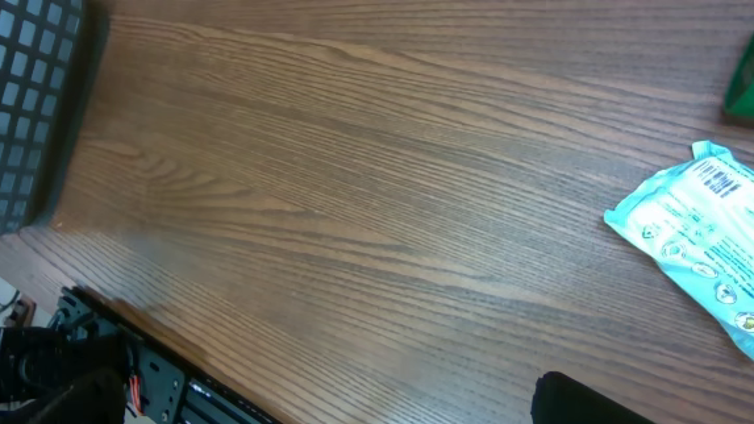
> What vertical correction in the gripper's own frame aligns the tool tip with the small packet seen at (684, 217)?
down 2.7 cm
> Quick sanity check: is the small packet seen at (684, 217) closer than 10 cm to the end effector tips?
no
